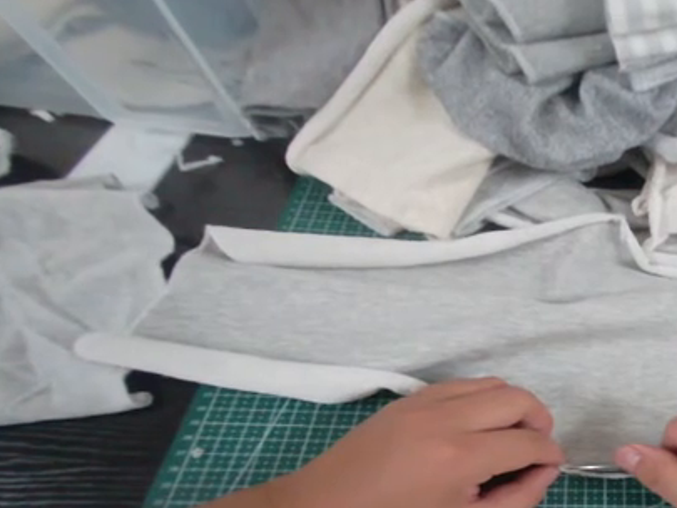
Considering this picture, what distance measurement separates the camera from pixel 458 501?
0.610ft

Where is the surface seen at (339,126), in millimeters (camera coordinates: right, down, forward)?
(6, -103, 406)

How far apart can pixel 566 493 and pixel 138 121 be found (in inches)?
17.57

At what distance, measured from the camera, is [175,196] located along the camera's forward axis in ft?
1.475

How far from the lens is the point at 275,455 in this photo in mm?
282

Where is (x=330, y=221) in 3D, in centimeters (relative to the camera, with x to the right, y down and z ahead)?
(-0.4, -2.8, 40.6)

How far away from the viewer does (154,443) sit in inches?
12.11

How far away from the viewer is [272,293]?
13.86 inches

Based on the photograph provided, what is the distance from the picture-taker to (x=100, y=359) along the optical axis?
13.40 inches

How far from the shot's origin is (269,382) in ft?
0.964

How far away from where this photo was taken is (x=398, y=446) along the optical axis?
0.664 ft

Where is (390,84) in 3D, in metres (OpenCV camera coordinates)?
(0.036, -0.132, 0.382)

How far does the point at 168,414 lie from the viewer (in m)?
0.318

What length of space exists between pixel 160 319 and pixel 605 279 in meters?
0.253
